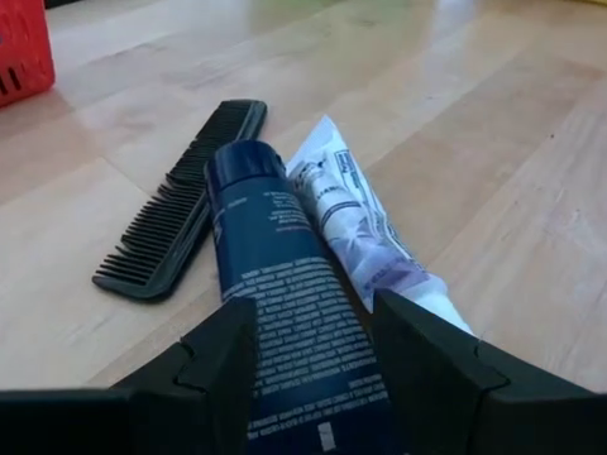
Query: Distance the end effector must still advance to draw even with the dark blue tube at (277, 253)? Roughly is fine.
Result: approx. 1 cm
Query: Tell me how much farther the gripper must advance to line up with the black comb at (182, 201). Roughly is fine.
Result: approx. 6 cm
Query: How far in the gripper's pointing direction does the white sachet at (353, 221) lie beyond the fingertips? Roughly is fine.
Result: approx. 2 cm
